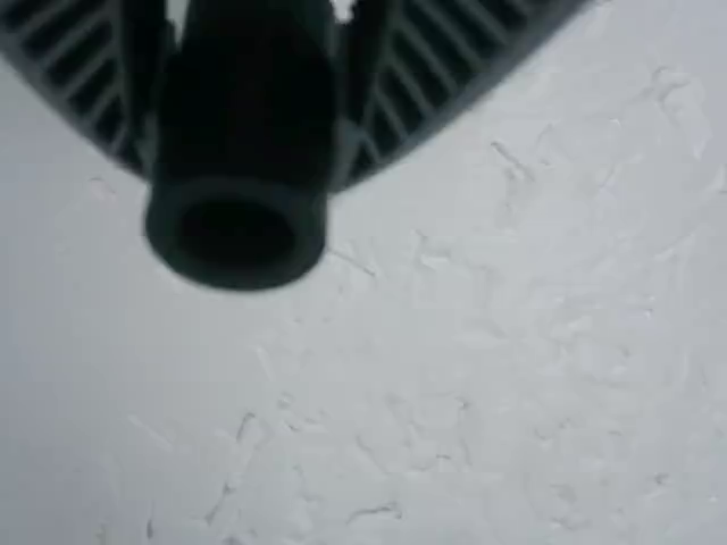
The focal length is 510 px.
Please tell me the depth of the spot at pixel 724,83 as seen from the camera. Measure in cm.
19.9 centimetres

